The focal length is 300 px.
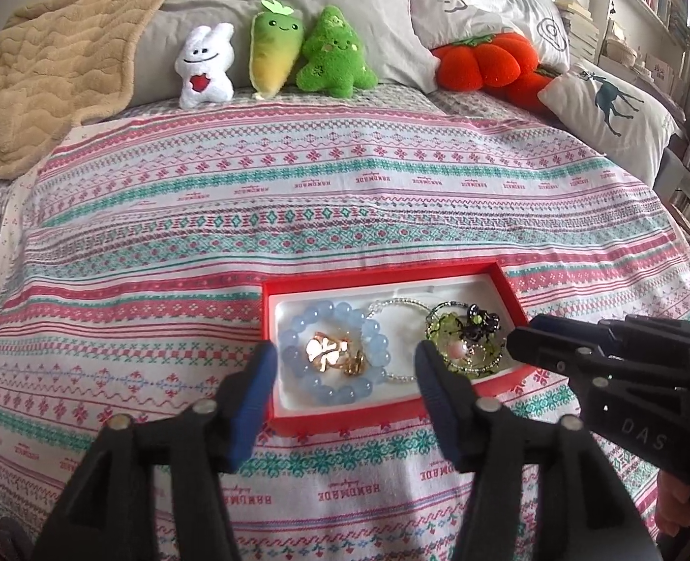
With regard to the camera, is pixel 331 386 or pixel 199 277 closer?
pixel 331 386

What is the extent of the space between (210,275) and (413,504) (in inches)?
9.26

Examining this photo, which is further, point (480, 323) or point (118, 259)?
point (118, 259)

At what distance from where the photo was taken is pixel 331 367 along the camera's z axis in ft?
0.59

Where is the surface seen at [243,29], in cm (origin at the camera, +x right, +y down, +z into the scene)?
(-20.5, -50.0, 42.4)

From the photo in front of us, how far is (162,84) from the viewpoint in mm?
461

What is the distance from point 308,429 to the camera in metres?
0.17

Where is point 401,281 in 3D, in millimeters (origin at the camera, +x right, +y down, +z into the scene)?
(41, 1, 216)

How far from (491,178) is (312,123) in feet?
0.86

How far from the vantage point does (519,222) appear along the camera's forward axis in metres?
0.34

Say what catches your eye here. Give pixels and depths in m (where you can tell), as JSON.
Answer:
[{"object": "tan blanket", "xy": [52, 75]}, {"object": "green bead bracelet", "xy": [461, 341]}, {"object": "thin clear-bead bracelet", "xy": [399, 306]}, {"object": "red tray", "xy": [392, 412], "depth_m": 0.166}, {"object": "orange plush", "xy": [485, 63], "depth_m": 0.561}, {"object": "blue bead bracelet", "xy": [333, 351]}]

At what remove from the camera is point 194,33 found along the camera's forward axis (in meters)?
0.39

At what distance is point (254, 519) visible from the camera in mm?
135

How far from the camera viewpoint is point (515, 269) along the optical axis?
279mm

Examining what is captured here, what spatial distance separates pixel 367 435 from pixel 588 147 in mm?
557

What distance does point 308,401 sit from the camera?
0.535 feet

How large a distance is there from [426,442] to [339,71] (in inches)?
23.43

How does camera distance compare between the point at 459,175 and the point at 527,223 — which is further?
the point at 459,175
